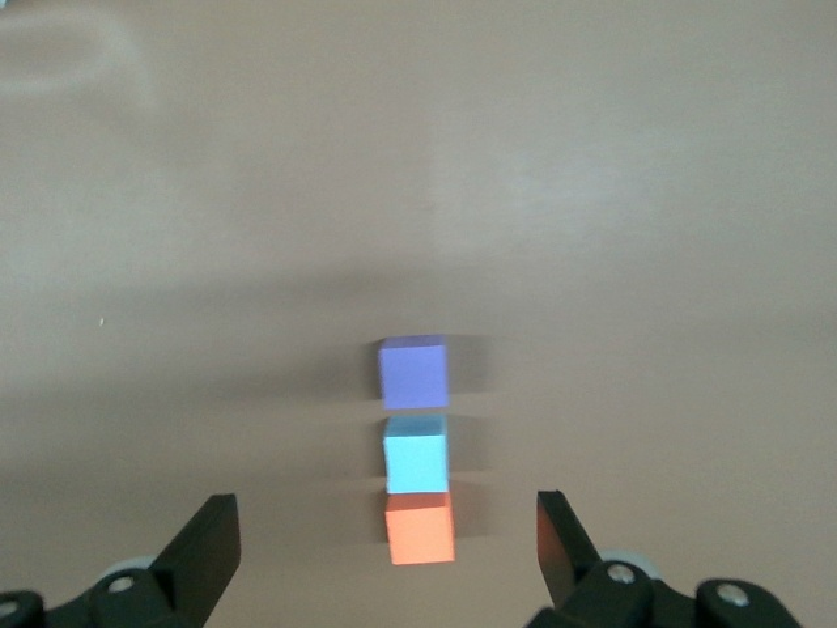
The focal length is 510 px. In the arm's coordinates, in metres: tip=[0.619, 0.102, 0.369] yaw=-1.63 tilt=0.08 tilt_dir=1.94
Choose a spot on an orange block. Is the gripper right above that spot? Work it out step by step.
Orange block: at (420, 517)
Spot straight below the gripper: (434, 320)
Error right in the picture ≈ -0.015 m
Error up in the picture ≈ -0.191 m
Picture right, in the arm's axes = (cos(yaw), sin(yaw)) = (cos(-1.63), sin(-1.63)) = (-0.059, -0.998)
Picture up, in the arm's axes = (-sin(yaw), cos(yaw)) = (0.998, -0.059)
Move = error right × picture right + error up × picture up = -0.015 × (-0.059, -0.998) + (-0.191) × (0.998, -0.059) = (-0.190, 0.026) m
Goal = tip + move = (0.619, 0.102) + (-0.190, 0.026) = (0.429, 0.128) m
Distance to move = √((-0.190)² + 0.026²) = 0.192 m
Lined up (within 0.02 m)? 0.192 ≥ 0.02, so no
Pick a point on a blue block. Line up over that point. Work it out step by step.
Blue block: at (416, 437)
Spot straight below the gripper: (434, 320)
Error right in the picture ≈ -0.017 m
Error up in the picture ≈ -0.107 m
Picture right, in the arm's axes = (cos(yaw), sin(yaw)) = (cos(-1.63), sin(-1.63)) = (-0.059, -0.998)
Picture up, in the arm's axes = (-sin(yaw), cos(yaw)) = (0.998, -0.059)
Move = error right × picture right + error up × picture up = -0.017 × (-0.059, -0.998) + (-0.107) × (0.998, -0.059) = (-0.106, 0.023) m
Goal = tip + move = (0.619, 0.102) + (-0.106, 0.023) = (0.513, 0.125) m
Distance to move = √((-0.106)² + 0.023²) = 0.108 m
Lined up before moving (within 0.02 m)? 0.108 ≥ 0.02, so no
